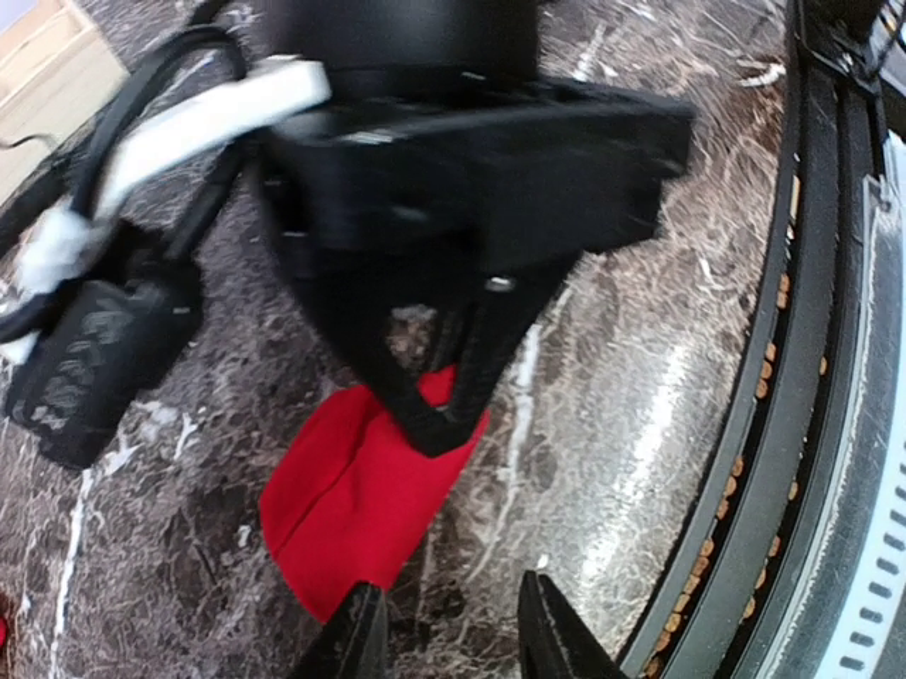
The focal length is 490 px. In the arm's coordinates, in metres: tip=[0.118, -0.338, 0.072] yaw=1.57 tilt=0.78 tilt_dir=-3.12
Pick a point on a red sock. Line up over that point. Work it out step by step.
Red sock: pixel (354, 498)
Going straight down, the gripper lands at: (454, 566)
Gap right in the picture ~ -0.029 m
Gap up in the picture ~ 0.022 m
Picture right, in the arm's axes = (cos(yaw), sin(yaw)) = (cos(1.57), sin(1.57)) = (0.001, 1.000)
Picture up, in the arm's axes = (-sin(yaw), cos(yaw)) = (-1.000, 0.001)
Move = gap right * picture right + gap up * picture up = -0.029 * (0.001, 1.000) + 0.022 * (-1.000, 0.001) = (-0.022, -0.029) m
New position = tip + move = (0.118, -0.338) + (-0.022, -0.029) = (0.096, -0.367) m
Length of the move = sqrt((-0.022)**2 + (-0.029)**2) = 0.036 m
Lined up before moving (within 0.02 m)? 0.036 >= 0.02, so no
